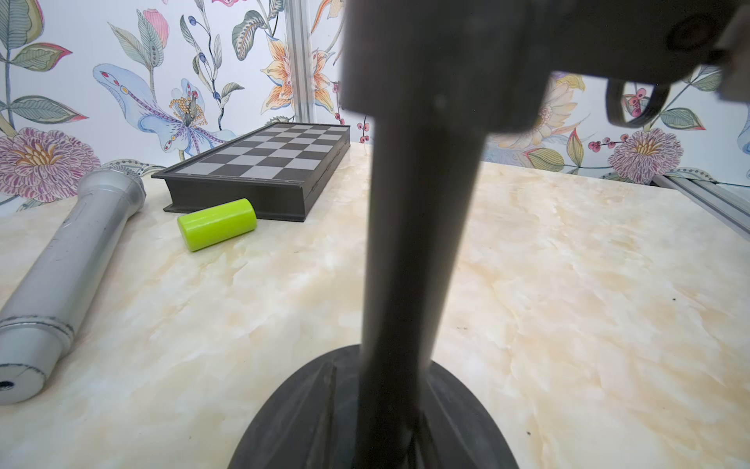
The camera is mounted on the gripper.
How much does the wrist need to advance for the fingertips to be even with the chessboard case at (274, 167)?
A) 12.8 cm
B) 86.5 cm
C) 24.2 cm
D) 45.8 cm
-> C)
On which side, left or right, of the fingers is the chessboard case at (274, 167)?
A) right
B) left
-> B)
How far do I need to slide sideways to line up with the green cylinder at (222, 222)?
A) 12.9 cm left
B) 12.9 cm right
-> A)
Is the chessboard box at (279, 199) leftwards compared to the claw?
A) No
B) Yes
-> B)
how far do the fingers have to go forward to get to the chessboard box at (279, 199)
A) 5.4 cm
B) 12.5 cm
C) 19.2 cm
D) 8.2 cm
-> C)
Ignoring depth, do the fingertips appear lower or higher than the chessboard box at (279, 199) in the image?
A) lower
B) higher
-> A)
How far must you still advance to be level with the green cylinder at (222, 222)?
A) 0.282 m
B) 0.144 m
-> B)
